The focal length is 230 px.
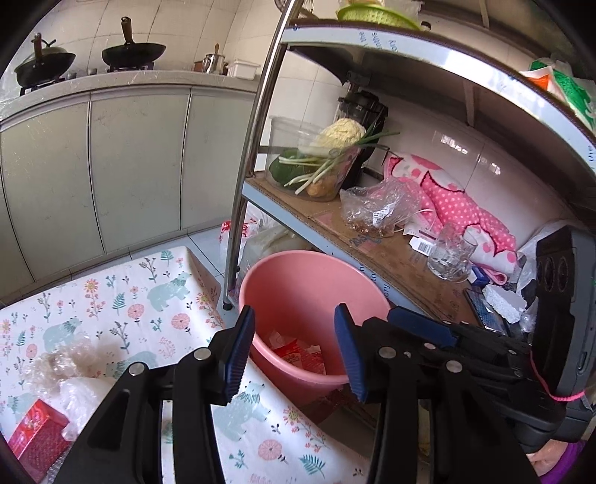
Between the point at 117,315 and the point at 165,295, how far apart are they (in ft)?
0.229

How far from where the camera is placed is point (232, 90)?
2.467ft

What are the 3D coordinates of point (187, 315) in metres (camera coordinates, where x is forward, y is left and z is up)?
(0.240, 0.127, -0.072)

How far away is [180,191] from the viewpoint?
886mm

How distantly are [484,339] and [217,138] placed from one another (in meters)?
1.045

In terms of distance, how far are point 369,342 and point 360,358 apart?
12 mm

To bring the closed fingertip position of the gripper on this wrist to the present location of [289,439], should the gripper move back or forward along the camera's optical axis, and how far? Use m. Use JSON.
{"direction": "forward", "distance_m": 0.028}

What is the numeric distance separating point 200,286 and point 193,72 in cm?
80.6

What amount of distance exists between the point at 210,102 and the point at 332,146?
65.0cm

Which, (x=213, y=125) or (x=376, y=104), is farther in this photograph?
(x=213, y=125)

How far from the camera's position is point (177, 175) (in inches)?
32.72

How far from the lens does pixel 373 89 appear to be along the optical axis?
586 mm

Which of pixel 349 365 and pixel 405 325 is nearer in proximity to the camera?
pixel 349 365

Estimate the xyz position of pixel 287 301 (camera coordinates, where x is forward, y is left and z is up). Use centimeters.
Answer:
(42.3, 1.6, -8.8)

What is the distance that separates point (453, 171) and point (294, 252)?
542mm

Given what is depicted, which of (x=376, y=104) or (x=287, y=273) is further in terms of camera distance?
(x=376, y=104)

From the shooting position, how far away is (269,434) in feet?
0.529

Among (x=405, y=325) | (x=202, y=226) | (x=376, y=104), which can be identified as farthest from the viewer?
(x=202, y=226)

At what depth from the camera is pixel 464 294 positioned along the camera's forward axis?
367 mm

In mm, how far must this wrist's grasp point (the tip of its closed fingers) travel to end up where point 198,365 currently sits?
71

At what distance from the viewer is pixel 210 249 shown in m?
1.067

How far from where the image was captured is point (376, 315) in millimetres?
345

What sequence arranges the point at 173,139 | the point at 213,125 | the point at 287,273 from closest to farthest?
the point at 287,273
the point at 173,139
the point at 213,125

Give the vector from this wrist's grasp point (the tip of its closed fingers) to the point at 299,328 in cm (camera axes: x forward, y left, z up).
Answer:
(34.3, -0.7, -12.5)

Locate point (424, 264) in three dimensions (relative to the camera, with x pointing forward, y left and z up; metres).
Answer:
(0.405, -0.253, -0.022)

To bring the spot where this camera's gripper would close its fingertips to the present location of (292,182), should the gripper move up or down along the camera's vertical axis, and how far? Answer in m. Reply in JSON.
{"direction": "up", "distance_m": 0.185}

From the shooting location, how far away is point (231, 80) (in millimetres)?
710
